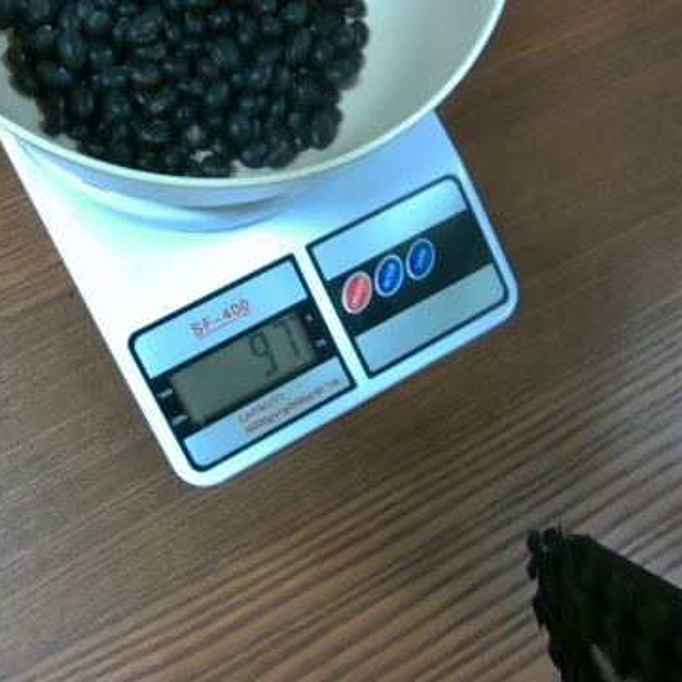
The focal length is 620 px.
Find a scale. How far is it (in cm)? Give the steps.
Pixel: (269, 319)
Edges: (93, 314), (444, 131)
Span in the image = sqrt((444 - 93)^2 + (314 - 131)^2) = 396 px
Physical span ≈ 15.0 cm
Depth = focal length * physical span / span in the image = 620 * 15.0 / 396 = 23.5 cm
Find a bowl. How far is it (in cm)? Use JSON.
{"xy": [429, 31], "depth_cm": 18.2}
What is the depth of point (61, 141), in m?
0.193
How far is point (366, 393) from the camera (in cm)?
23.3
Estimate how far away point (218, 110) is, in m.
0.198
